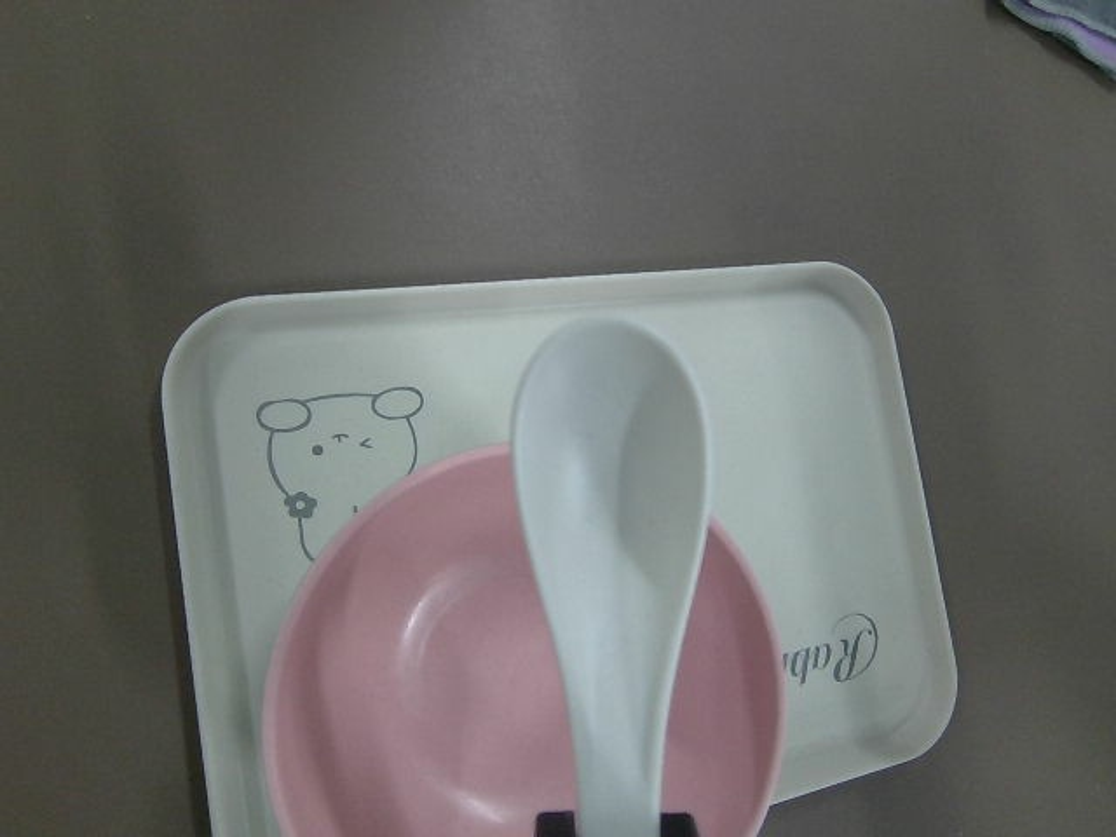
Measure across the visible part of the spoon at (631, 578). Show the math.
True size ≈ 3.2 cm
Edges: (536, 578), (694, 578)
Size in the image = 694 - 536 = 158 px
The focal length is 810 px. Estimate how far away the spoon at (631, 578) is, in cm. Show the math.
Depth = focal length · true size / size in the image = 810 · 3.2 / 158 = 16.4 cm
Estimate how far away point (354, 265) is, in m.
0.313
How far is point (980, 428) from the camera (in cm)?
39.9
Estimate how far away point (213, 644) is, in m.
0.275
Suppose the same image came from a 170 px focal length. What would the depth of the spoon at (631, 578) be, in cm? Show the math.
Depth = focal length · true size / size in the image = 170 · 3.2 / 158 = 3.4 cm
